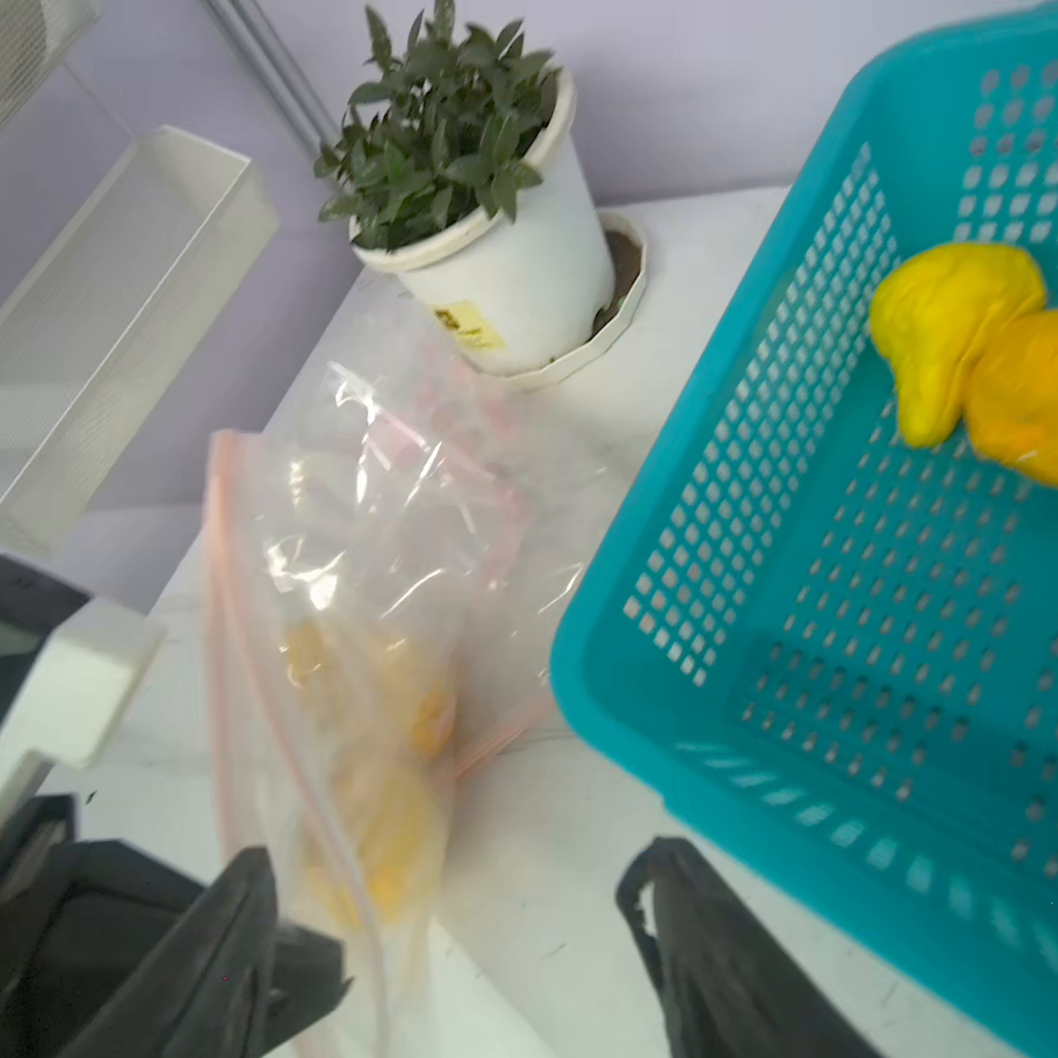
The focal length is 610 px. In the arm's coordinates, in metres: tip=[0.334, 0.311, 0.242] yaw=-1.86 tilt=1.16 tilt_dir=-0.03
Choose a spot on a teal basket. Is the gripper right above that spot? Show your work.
Teal basket: pixel (977, 696)
Going straight down, the gripper lands at: (735, 956)
Offset right in the picture: about 0.115 m
Offset up in the picture: about 0.082 m
Picture right, in the arm's axes = (cos(yaw), sin(yaw)) = (cos(-1.86), sin(-1.86)) = (-0.285, -0.958)
Picture up, in the arm's axes = (-sin(yaw), cos(yaw)) = (0.958, -0.285)
Move = offset right * picture right + offset up * picture up = 0.115 * (-0.285, -0.958) + 0.082 * (0.958, -0.285) = (0.046, -0.134) m
Goal = tip + move = (0.334, 0.311) + (0.046, -0.134) = (0.380, 0.177) m
Length of the move = sqrt(0.046^2 + (-0.134)^2) = 0.142 m
Lined up (within 0.02 m)? 0.142 >= 0.02, so no
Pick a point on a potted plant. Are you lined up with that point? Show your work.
Potted plant: pixel (460, 197)
Going straight down, the gripper lands at: (735, 956)
Offset right in the picture: about -0.038 m
Offset up in the picture: about 0.325 m
Picture right, in the arm's axes = (cos(yaw), sin(yaw)) = (cos(-1.86), sin(-1.86)) = (-0.285, -0.958)
Picture up, in the arm's axes = (-sin(yaw), cos(yaw)) = (0.958, -0.285)
Move = offset right * picture right + offset up * picture up = -0.038 * (-0.285, -0.958) + 0.325 * (0.958, -0.285) = (0.322, -0.056) m
Goal = tip + move = (0.334, 0.311) + (0.322, -0.056) = (0.656, 0.255) m
Length of the move = sqrt(0.322^2 + (-0.056)^2) = 0.327 m
Lined up (within 0.02 m)? 0.327 >= 0.02, so no
